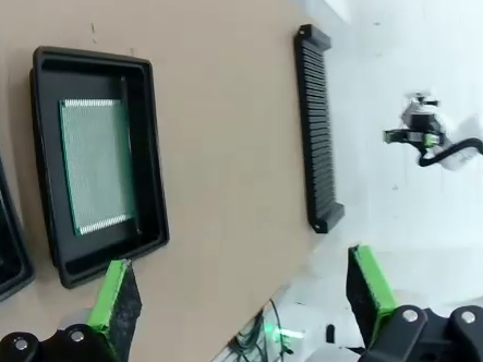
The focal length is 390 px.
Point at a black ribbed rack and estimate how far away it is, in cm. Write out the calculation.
Location: (325, 212)
Endpoints: (310, 26), (327, 231)
Size in pixels = sqrt((327 - 310)^2 + (231 - 26)^2) = 206 px
True size ≈ 46.5 cm
Distance = focal length * true size / size in pixels = 390 * 46.5 / 206 = 88.0 cm
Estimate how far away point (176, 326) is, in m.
0.424
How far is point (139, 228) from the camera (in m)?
0.386
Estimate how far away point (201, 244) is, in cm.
48.7
